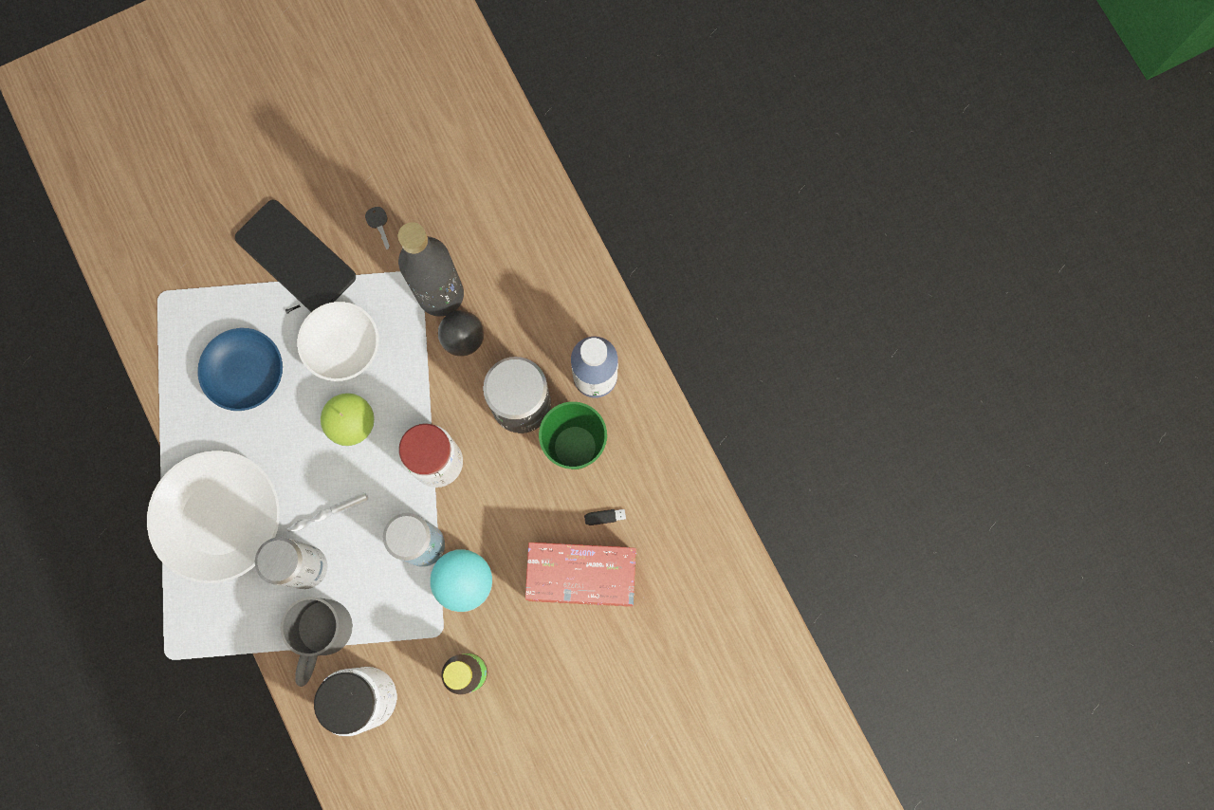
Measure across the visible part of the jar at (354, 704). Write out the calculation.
Actual size ~ 6.8 cm
Edge pixels: (351, 669), (358, 732)
Size in pixels = sqrt((358 - 351)**2 + (732 - 669)**2) = 63 px
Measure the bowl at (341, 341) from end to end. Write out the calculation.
Actual size ~ 9.8 cm
Edge pixels: (298, 341), (377, 341)
Size in pixels = 377 - 298 = 79 px
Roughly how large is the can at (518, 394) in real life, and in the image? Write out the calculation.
Actual size ~ 7.1 cm
Edge pixels: (491, 408), (546, 381)
Size in pixels = sqrt((546 - 491)**2 + (408 - 381)**2) = 61 px
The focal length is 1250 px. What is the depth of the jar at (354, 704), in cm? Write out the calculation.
Distance = focal length * actual size / size in pixels = 1250 * 6.8 / 63 = 134.9 cm
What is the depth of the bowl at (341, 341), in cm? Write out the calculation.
Distance = focal length * actual size / size in pixels = 1250 * 9.8 / 79 = 155.1 cm
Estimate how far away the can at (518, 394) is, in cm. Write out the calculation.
Distance = focal length * actual size / size in pixels = 1250 * 7.1 / 61 = 145.5 cm
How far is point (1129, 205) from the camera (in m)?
2.31
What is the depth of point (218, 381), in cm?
155.1
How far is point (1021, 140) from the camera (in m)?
2.33
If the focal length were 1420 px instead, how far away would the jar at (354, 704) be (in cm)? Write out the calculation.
Distance = focal length * actual size / size in pixels = 1420 * 6.8 / 63 = 153.3 cm
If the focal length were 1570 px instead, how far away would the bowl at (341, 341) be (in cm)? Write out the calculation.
Distance = focal length * actual size / size in pixels = 1570 * 9.8 / 79 = 194.8 cm
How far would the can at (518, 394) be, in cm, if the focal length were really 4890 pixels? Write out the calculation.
Distance = focal length * actual size / size in pixels = 4890 * 7.1 / 61 = 569.2 cm
